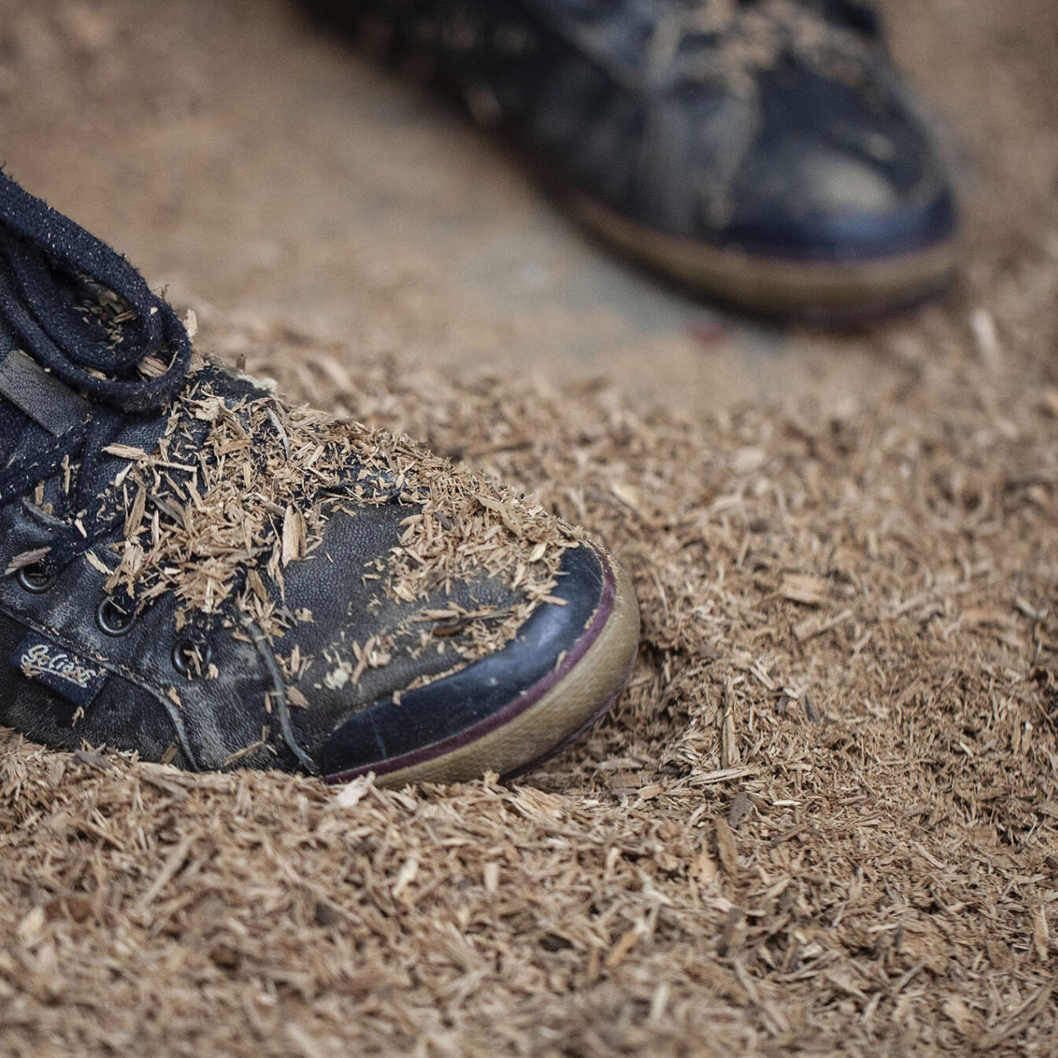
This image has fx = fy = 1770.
sensor-to-black sneaker near column 58, row 462 distance:
36.8 cm
